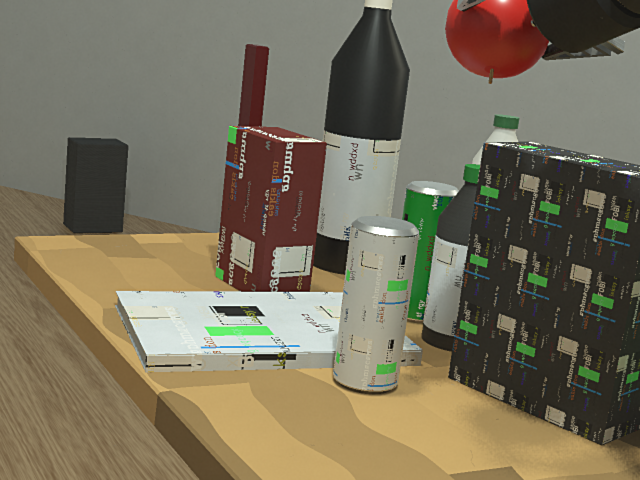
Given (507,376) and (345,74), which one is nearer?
(507,376)

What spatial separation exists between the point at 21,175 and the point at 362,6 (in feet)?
6.36

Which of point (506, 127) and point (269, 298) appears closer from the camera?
point (269, 298)

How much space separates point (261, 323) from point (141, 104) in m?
3.72

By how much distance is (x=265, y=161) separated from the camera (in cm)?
95.4

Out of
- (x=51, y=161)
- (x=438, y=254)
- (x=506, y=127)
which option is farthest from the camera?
(x=51, y=161)

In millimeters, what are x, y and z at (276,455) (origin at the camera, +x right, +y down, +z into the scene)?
(-29, 143, 656)

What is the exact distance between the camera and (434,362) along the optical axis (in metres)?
0.87

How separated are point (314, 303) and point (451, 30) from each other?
36.2cm

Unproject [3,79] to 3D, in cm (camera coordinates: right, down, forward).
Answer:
(-152.4, -77.3, 475.3)

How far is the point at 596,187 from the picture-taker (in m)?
0.72

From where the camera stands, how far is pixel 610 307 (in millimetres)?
715

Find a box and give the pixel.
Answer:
(270, 209)

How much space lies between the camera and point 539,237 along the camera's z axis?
754mm

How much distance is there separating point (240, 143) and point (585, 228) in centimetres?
39.4

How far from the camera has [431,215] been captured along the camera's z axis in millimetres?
941

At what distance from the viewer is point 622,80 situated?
3584 mm

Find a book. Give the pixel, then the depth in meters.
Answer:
(236, 330), 0.845 meters

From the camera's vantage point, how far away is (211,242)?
1189 mm
